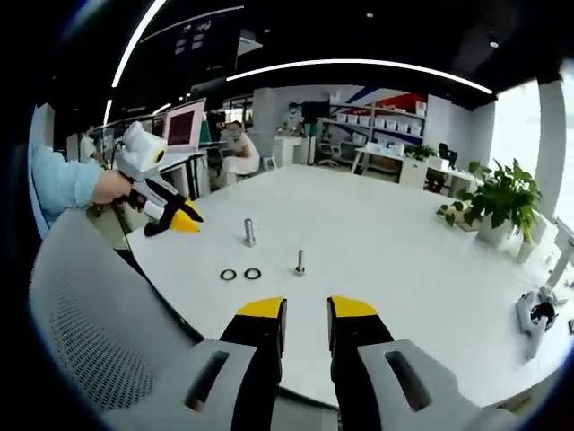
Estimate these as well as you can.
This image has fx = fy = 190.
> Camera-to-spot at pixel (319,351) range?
23 centimeters
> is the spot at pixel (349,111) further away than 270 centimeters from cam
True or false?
True
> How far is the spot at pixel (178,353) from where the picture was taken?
19 centimeters
